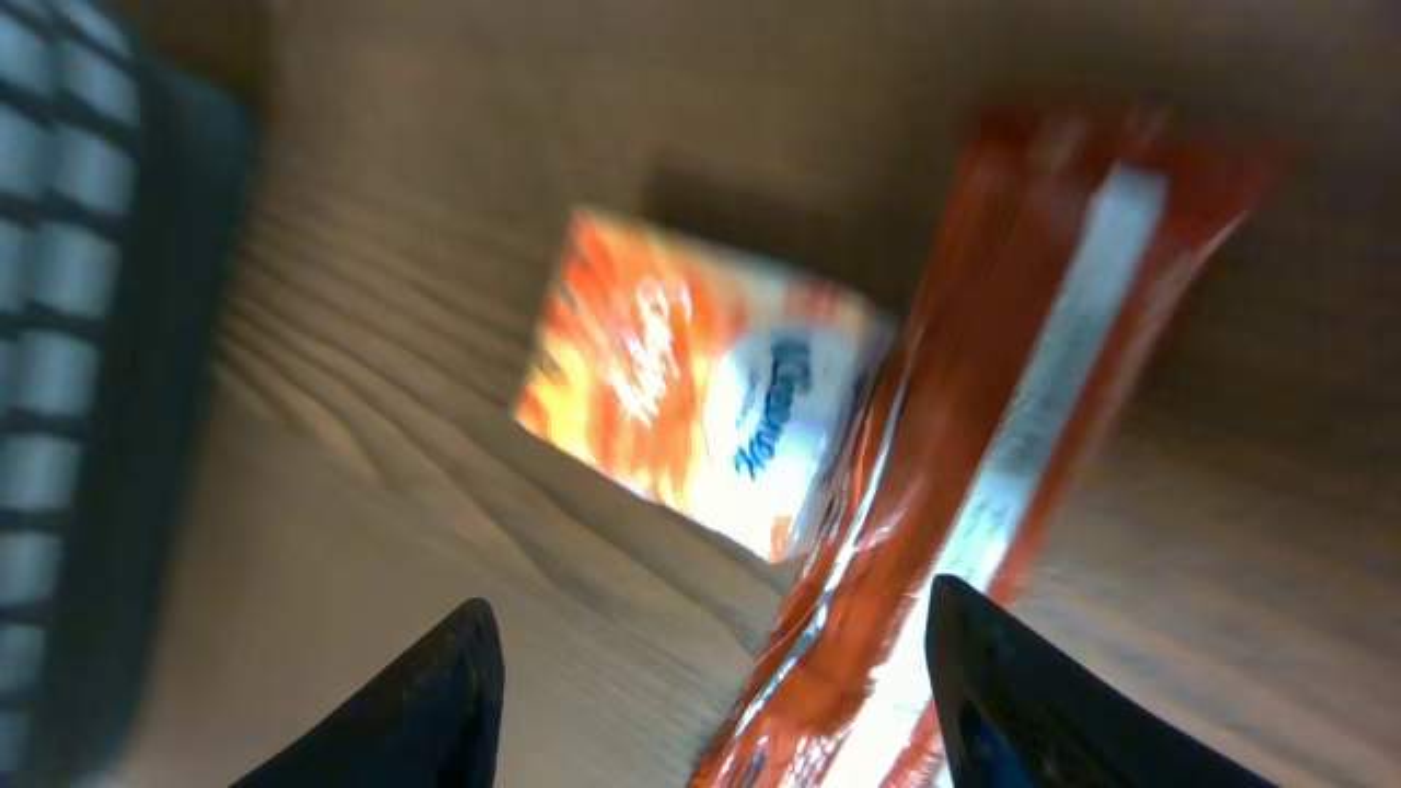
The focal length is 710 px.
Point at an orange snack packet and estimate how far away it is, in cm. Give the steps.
Position in the image: (708, 353)
Opposite edges: (646, 496), (742, 254)
Size in the image = sqrt((742 - 646)^2 + (496 - 254)^2) = 260 px
Real size: about 5.7 cm
Distance from the camera = focal length * real size / size in the image = 710 * 5.7 / 260 = 15.6 cm
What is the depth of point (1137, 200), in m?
0.130
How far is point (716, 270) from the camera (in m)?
0.150
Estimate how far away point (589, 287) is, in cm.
16.4
